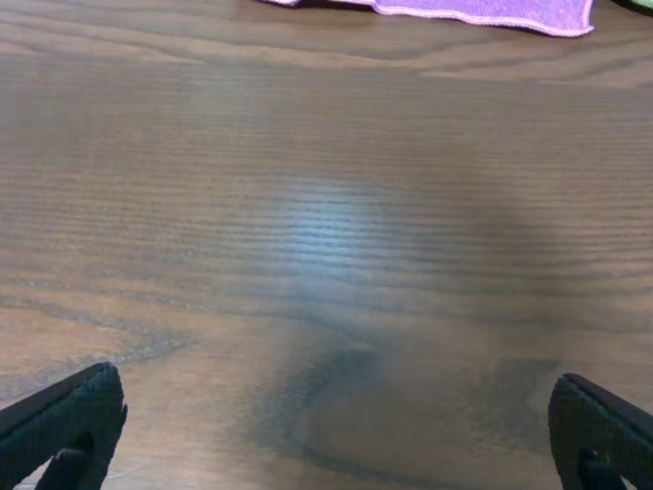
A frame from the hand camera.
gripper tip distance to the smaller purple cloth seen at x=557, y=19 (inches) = 12
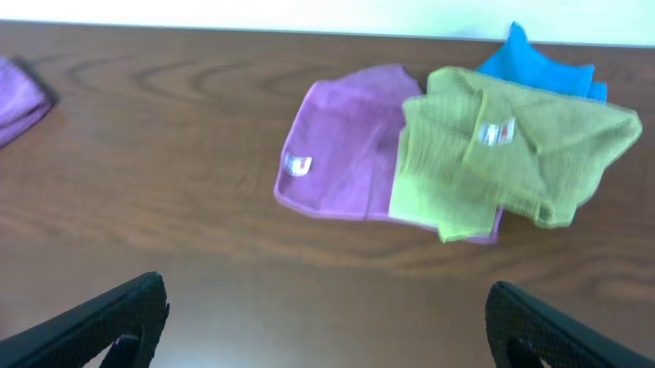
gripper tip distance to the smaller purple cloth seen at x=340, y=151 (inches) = 13
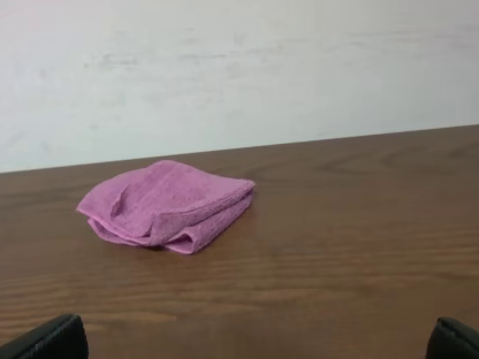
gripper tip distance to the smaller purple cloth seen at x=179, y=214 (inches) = 12
